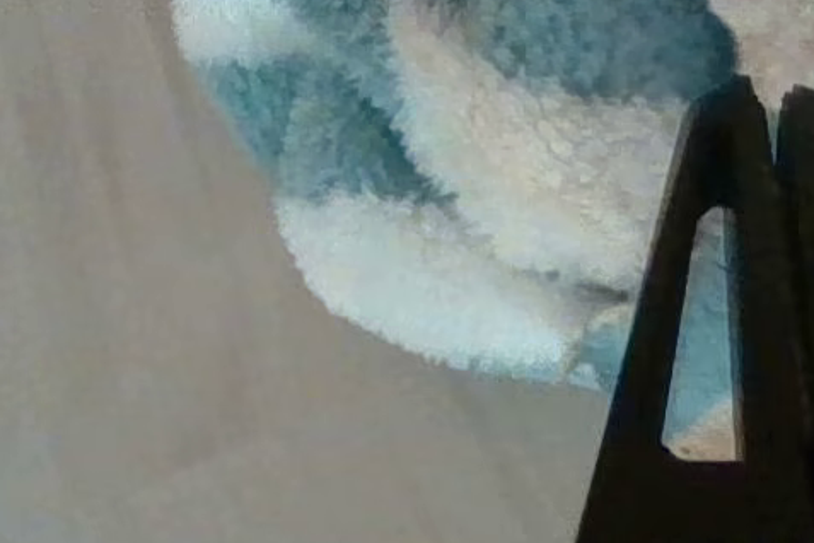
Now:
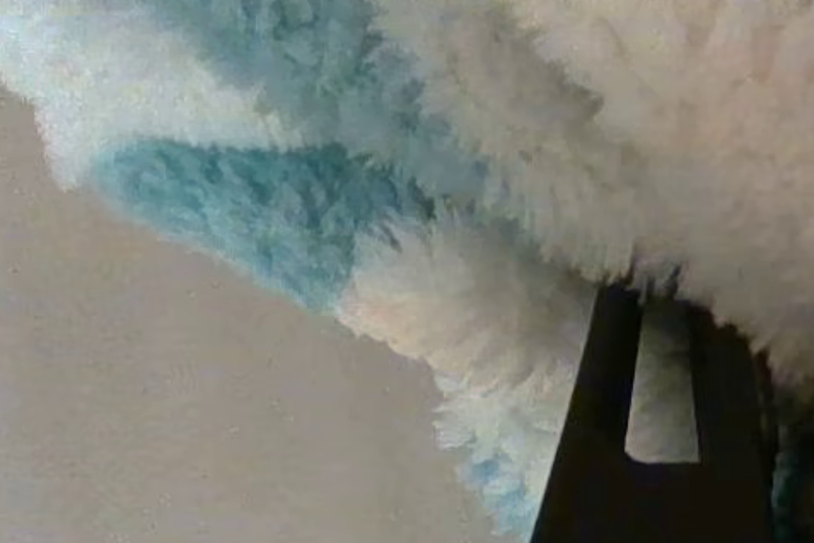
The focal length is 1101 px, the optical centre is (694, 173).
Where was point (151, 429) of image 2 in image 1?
[129, 203]
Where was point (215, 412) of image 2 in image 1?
[178, 193]
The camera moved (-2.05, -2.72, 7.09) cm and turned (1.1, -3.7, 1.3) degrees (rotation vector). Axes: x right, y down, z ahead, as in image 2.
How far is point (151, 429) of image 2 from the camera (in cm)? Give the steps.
Same point in image 1: (129, 203)
Lens distortion: small
Corrected for the turn = (129, 203) rotated by (-1.1, 3.7, -1.3) degrees = (217, 235)
Disparity in y = 235 - 429 = -194 px
Pixels from centre = 235 - 173 = 62 px
Depth = (focal length * move down - pixels from centre * move ahead) / disparity = (1101 * (-2.72) - 62 * 7.09) / (-194) = (-2994.72 - 439.58) / (-194) = -3434.3 / (-194) = 17.7 cm
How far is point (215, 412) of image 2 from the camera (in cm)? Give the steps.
Same point in image 1: (178, 193)
Lens distortion: small
Corrected for the turn = (178, 193) rotated by (-1.1, 3.7, -1.3) degrees = (263, 224)
Disparity in y = 224 - 412 = -188 px
Pixels from centre = 224 - 173 = 51 px
Depth = (focal length * move down - pixels from centre * move ahead) / disparity = (1101 * (-2.72) - 51 * 7.09) / (-188) = (-2994.72 - 361.59) / (-188) = -3356.31 / (-188) = 17.9 cm
